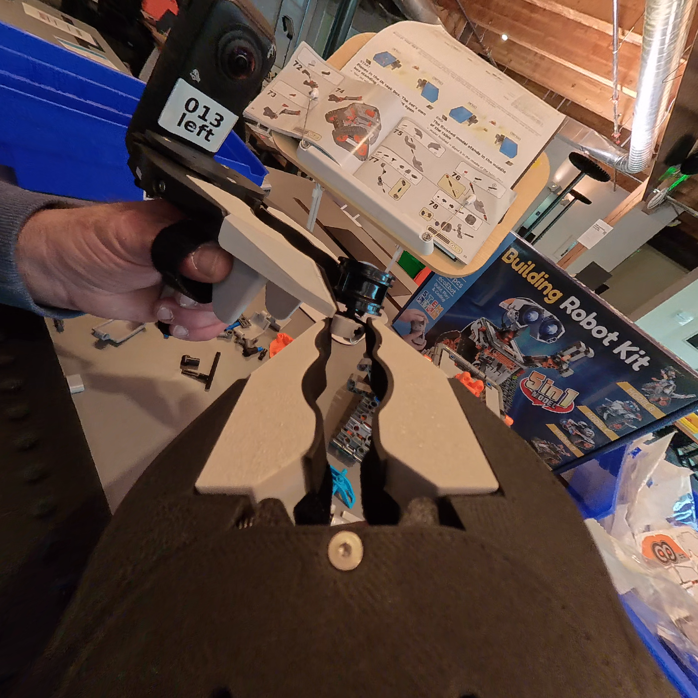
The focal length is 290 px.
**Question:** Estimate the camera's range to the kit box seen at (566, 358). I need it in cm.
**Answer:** Approximately 35.8 cm.

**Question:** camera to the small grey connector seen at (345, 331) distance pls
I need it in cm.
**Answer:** That's 13.2 cm.

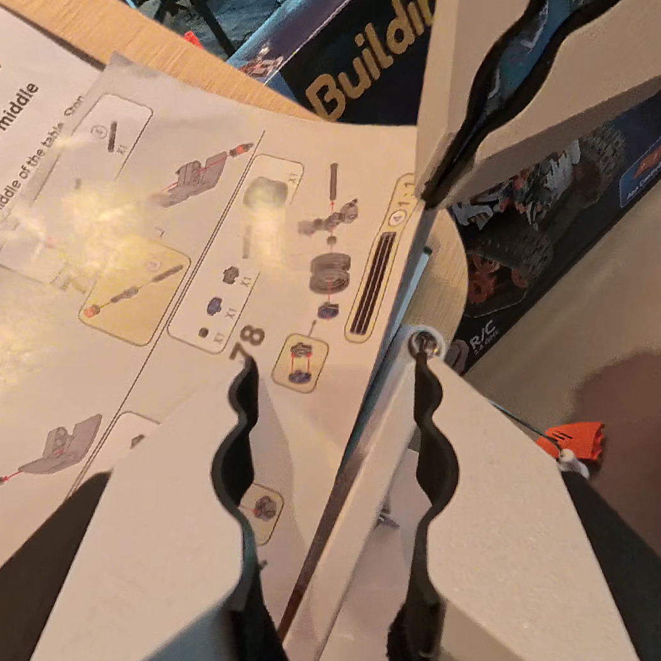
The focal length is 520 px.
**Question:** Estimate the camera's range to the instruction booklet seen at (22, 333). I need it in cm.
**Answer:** Approximately 15.5 cm.

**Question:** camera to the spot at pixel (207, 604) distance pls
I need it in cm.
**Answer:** That's 6.4 cm.

